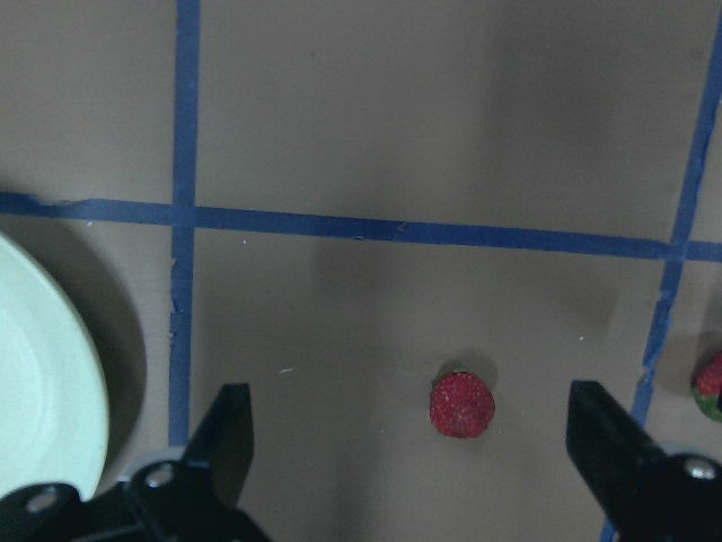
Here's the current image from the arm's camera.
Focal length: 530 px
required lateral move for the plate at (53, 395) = left
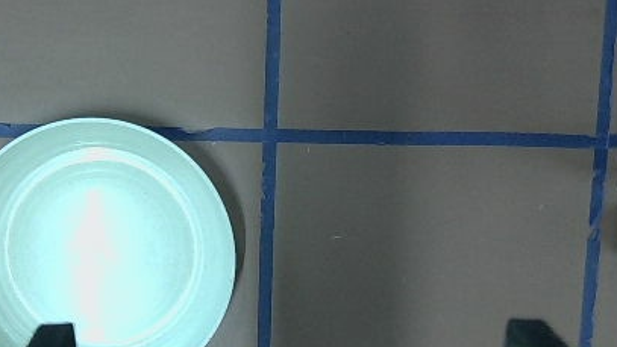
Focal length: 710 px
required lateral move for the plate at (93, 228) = left
